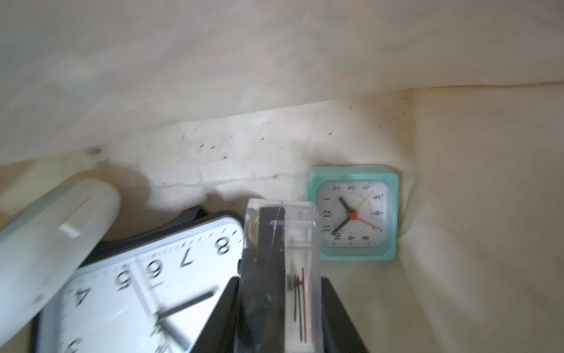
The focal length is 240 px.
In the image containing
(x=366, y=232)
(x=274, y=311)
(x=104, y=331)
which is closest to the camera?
(x=274, y=311)

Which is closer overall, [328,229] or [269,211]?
[269,211]

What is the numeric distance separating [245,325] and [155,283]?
130 millimetres

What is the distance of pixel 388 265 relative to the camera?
0.210 meters

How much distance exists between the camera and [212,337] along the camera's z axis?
2.71 inches

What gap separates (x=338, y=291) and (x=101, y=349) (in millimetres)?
172

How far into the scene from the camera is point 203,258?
0.182 metres

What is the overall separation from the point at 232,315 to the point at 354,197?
0.164m

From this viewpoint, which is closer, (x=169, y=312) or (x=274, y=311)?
(x=274, y=311)

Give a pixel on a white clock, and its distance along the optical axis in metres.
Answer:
(138, 303), 0.175 metres

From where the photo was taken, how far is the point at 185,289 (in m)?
0.178

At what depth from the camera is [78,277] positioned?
177 millimetres

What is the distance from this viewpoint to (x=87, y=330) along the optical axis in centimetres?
16.8

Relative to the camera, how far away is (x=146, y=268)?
7.07 inches

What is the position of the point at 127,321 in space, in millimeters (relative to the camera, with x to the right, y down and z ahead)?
(-106, 92, 171)

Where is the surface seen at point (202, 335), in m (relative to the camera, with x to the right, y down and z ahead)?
(-0.022, 0.041, 0.070)

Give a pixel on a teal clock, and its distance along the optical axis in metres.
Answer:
(352, 213), 0.219 metres

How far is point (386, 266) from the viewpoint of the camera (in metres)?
0.210

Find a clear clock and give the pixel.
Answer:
[295,247]

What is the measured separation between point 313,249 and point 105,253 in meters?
0.171
